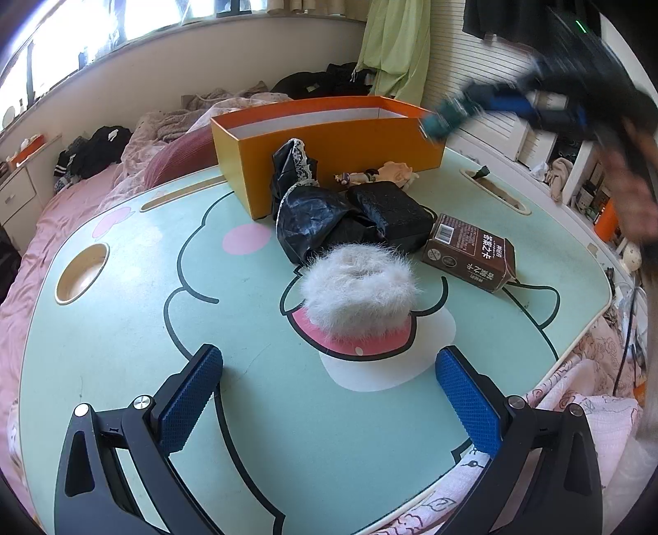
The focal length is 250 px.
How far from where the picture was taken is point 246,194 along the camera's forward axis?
0.604 feet

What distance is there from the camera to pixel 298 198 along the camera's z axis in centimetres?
14.7

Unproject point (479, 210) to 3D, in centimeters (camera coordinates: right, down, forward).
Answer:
(16.7, -8.0, 23.8)

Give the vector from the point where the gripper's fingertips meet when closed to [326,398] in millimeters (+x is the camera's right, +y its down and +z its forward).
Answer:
(-1, 21, -19)

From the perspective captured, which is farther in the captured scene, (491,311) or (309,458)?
(491,311)

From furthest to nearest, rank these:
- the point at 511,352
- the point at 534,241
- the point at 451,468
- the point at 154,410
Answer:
the point at 534,241 > the point at 511,352 > the point at 451,468 > the point at 154,410

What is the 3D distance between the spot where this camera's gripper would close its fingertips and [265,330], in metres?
0.04

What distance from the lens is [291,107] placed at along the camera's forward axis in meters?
0.26

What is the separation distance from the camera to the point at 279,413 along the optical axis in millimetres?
104

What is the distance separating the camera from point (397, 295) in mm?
109

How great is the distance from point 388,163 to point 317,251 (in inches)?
5.99

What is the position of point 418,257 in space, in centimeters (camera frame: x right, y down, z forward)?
(6.5, -1.8, 17.8)

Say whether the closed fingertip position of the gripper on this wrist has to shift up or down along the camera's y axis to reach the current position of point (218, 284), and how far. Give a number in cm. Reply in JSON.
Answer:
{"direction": "up", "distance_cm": 3.3}

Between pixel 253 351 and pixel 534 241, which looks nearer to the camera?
pixel 253 351

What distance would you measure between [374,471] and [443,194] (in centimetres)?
26.9

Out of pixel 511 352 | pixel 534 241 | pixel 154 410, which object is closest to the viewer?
pixel 154 410

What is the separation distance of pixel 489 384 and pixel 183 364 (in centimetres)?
14.5

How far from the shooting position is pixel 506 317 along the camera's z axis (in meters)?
0.14

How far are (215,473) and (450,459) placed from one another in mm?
111

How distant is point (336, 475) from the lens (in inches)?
3.42

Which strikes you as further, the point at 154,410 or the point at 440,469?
the point at 440,469

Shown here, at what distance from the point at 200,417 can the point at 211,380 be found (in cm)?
2.2

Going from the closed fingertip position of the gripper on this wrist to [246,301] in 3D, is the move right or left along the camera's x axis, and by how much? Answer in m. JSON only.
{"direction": "left", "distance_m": 0.050}

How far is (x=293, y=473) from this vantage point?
3.38 inches

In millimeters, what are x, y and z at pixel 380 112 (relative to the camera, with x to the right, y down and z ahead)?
(79, -262, 322)

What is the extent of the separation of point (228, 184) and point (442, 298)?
0.23 metres

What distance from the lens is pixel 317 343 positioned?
13.1 centimetres
